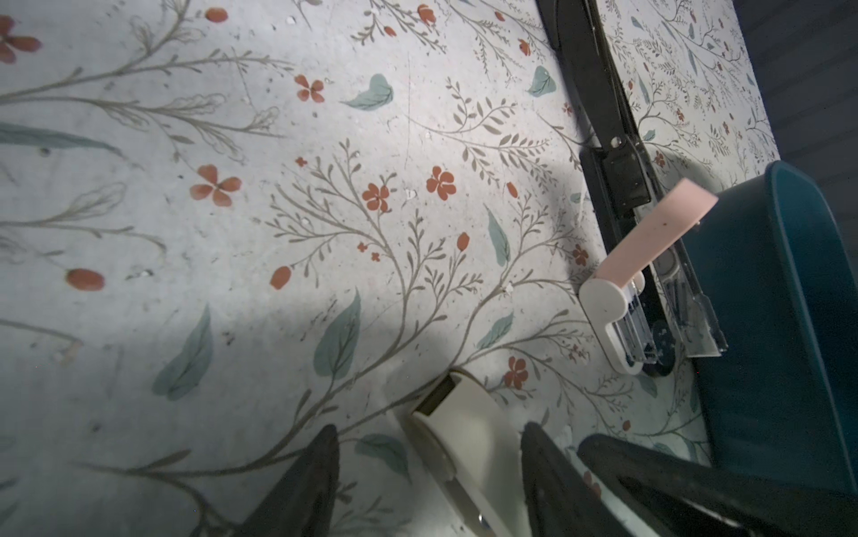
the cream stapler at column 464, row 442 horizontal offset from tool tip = 1.2 centimeters to the right
